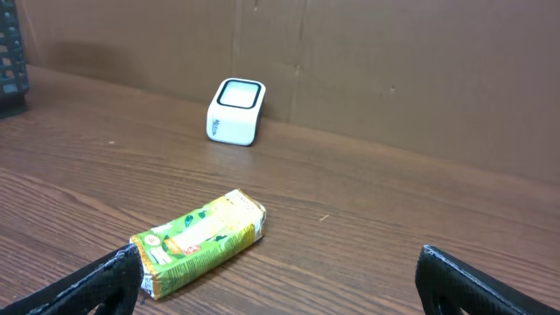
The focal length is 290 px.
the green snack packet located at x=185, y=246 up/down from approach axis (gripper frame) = 11.7 cm down
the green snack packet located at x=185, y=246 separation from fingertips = 19.9 cm
